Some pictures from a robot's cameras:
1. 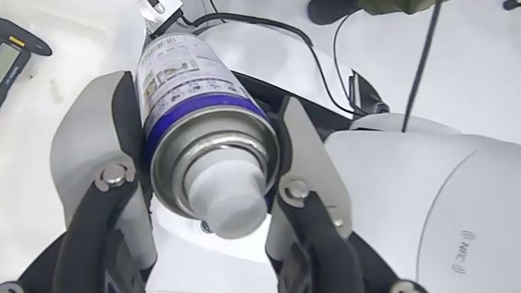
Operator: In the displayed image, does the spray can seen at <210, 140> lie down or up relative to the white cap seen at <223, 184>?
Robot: up
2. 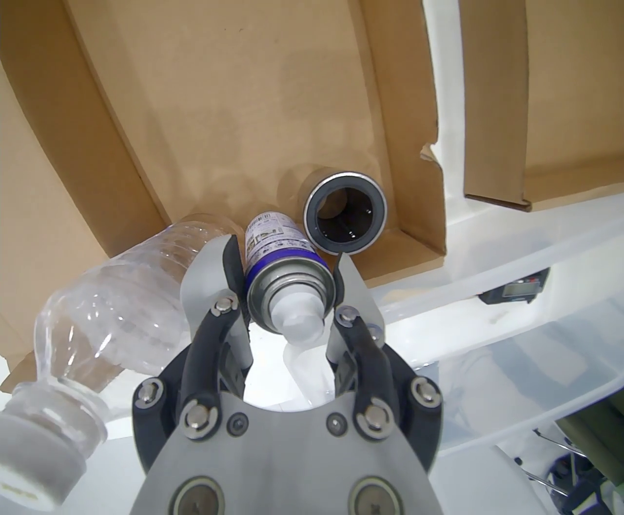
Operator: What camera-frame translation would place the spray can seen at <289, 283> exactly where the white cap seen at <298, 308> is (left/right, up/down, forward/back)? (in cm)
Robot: 0.4 right, 1.0 down and 0.7 back
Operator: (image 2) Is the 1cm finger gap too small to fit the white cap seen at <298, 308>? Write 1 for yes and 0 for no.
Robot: 1
